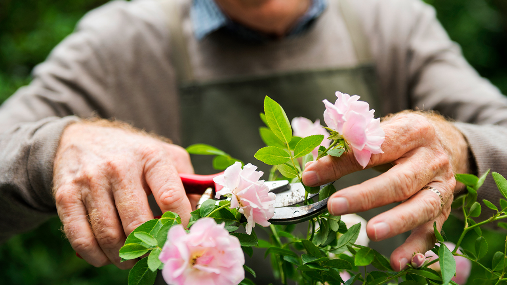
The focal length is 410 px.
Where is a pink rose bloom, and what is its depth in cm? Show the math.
Location: (355, 126)
Edges: (336, 93), (375, 153)
Size in pixels = sqrt((375 - 336)^2 + (153 - 93)^2) = 72 px
Physical size: about 4.9 cm
Distance from the camera = focal length * physical size / size in pixels = 410 * 4.9 / 72 = 27.9 cm
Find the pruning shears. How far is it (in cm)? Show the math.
Location: (275, 187)
Edges: (181, 181), (325, 209)
Size in pixels = sqrt((325 - 181)^2 + (209 - 181)^2) = 147 px
Physical size: about 12.1 cm
Distance from the camera = focal length * physical size / size in pixels = 410 * 12.1 / 147 = 33.7 cm
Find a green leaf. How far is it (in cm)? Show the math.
Location: (277, 119)
Edges: (265, 96), (288, 142)
Size in pixels = sqrt((288 - 265)^2 + (142 - 96)^2) = 51 px
Physical size: about 3.7 cm
Distance from the camera = focal length * physical size / size in pixels = 410 * 3.7 / 51 = 29.7 cm
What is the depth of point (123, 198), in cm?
34.7
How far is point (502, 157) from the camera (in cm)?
46.0
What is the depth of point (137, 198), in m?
0.346
